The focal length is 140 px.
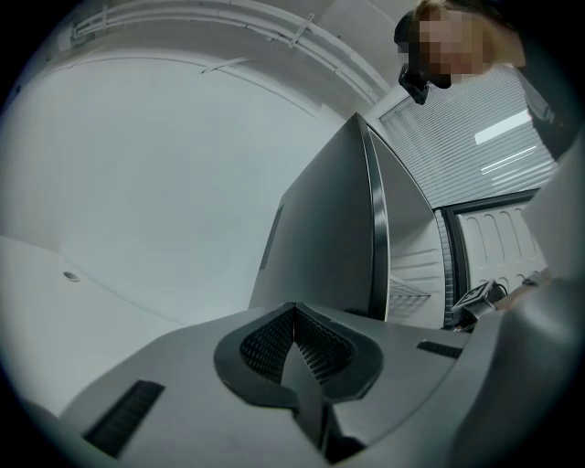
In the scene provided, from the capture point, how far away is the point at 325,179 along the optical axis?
0.666 feet

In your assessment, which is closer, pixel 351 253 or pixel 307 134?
pixel 351 253

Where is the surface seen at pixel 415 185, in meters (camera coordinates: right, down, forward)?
(0.293, -0.119, 0.254)

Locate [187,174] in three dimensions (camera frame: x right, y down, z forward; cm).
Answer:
(-35.9, -20.9, 38.6)

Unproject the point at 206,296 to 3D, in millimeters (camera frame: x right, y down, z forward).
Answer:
(-245, 176, 336)

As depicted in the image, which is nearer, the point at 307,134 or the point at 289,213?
the point at 289,213

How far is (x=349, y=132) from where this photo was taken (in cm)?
18.4

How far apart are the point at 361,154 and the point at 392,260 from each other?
0.412m

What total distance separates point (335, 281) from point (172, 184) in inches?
21.12

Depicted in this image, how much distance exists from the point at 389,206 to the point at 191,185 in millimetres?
611

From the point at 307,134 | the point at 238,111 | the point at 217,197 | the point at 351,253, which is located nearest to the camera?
the point at 351,253

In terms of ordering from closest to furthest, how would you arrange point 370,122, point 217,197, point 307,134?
point 217,197, point 307,134, point 370,122

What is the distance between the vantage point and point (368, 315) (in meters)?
0.094

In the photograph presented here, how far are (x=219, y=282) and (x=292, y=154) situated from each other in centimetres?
63.5

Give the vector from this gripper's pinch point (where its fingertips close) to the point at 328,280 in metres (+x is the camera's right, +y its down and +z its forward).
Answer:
(0.028, -0.008, 0.020)

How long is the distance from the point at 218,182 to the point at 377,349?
0.539 m

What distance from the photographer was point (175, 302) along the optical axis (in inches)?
11.51

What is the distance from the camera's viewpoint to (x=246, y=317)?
76mm

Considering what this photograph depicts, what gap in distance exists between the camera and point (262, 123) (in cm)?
60.1

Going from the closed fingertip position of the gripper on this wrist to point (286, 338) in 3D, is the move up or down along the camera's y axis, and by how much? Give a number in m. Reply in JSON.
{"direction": "down", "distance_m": 0.026}

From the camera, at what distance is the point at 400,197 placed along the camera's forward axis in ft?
0.970

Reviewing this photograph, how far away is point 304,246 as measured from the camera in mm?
187

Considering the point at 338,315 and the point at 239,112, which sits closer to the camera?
the point at 338,315

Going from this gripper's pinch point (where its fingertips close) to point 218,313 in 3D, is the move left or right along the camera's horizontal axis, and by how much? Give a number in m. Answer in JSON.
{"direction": "left", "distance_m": 0.219}

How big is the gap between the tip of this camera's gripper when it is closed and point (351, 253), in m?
0.060

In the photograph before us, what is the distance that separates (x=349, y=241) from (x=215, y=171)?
51.0 centimetres

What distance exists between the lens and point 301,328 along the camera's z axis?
93 millimetres
